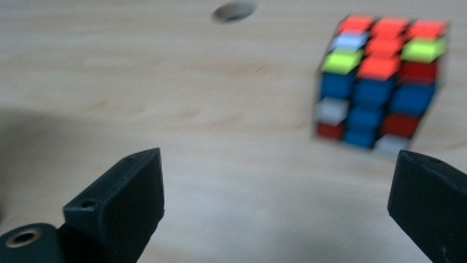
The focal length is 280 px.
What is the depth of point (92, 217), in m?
0.06
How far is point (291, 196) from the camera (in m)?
0.17
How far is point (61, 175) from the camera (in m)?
0.20
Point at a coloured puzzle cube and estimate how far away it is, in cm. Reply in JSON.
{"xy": [378, 73], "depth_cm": 13.9}
